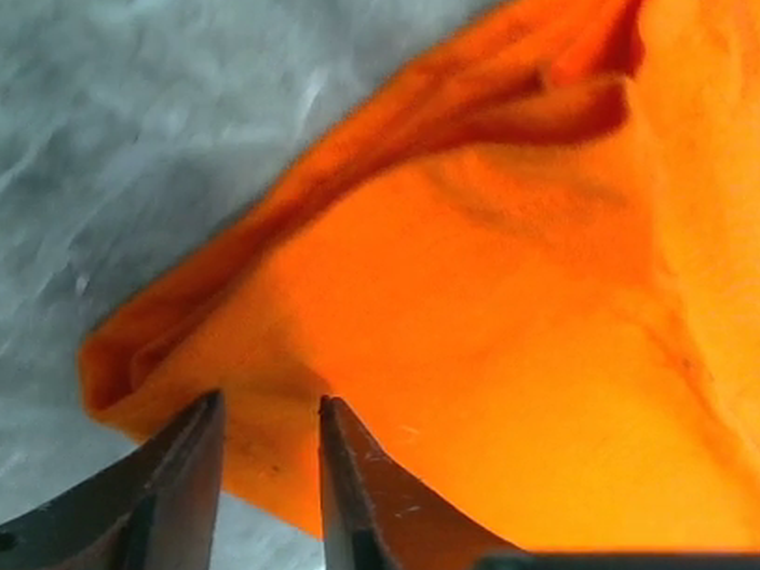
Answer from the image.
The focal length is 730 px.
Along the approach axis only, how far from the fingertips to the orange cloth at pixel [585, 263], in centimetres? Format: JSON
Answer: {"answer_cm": 3.8}
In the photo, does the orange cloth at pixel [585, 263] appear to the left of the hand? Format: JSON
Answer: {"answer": false}
